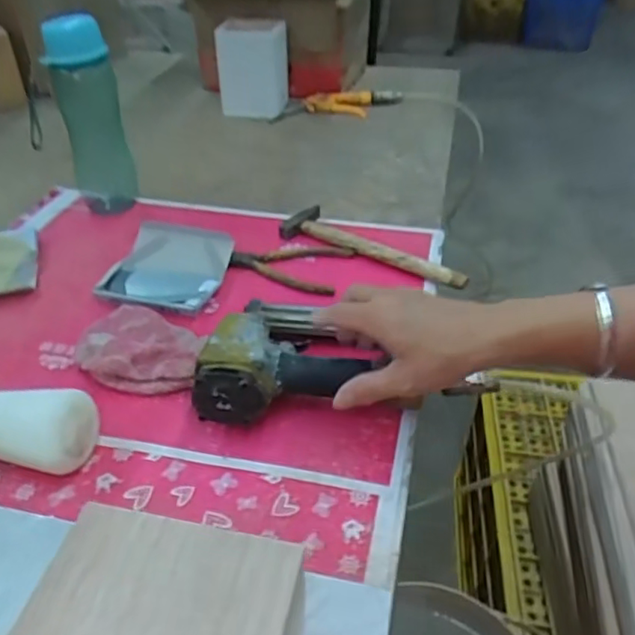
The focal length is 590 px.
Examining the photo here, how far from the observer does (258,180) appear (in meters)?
0.907

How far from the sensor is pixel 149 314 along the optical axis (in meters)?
0.610

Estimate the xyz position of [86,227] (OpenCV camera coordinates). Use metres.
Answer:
(-0.312, -0.121, 0.803)

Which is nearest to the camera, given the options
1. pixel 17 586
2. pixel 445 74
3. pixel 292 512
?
pixel 17 586

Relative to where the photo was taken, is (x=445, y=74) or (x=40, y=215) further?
(x=445, y=74)

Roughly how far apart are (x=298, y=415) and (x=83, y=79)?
50.8 centimetres

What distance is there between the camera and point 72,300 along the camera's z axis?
0.678m

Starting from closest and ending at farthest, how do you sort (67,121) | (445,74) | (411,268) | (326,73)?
(411,268) → (67,121) → (326,73) → (445,74)

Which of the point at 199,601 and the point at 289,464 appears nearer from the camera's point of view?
the point at 199,601

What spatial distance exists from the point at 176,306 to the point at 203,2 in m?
0.746

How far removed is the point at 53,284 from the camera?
69.4cm

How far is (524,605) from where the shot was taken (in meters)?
0.770

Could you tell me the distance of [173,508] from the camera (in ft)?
1.472

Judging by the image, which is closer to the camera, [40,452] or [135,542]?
[135,542]

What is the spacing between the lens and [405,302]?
0.425m

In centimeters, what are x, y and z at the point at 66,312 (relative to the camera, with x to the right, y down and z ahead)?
(-27.8, -0.6, 65.9)

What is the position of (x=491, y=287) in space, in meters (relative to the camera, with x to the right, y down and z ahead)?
(0.578, -0.099, 1.967)

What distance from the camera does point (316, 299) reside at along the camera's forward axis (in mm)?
661

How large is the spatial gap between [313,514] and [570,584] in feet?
1.234

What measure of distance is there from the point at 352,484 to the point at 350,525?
0.037 m

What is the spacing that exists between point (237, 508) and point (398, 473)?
0.418 ft

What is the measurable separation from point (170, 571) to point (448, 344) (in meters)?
0.220

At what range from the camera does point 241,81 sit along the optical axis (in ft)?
3.498
